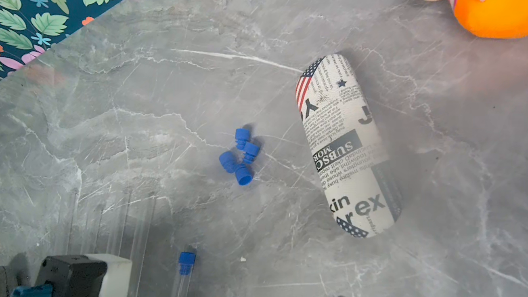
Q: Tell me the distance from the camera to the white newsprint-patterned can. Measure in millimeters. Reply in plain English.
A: Depth: 215 mm.
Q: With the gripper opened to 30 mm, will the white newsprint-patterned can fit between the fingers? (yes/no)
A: No
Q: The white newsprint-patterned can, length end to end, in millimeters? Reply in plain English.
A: Around 154 mm long.
